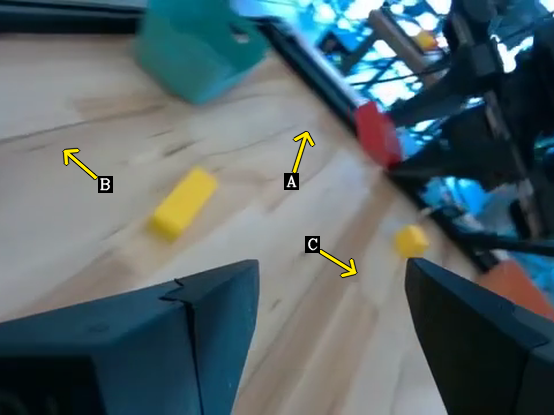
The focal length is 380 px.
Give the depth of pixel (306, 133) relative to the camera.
53.5 cm.

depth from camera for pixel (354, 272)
40.5 cm.

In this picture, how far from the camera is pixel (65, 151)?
27.7 cm.

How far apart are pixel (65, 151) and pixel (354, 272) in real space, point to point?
29.3 cm.

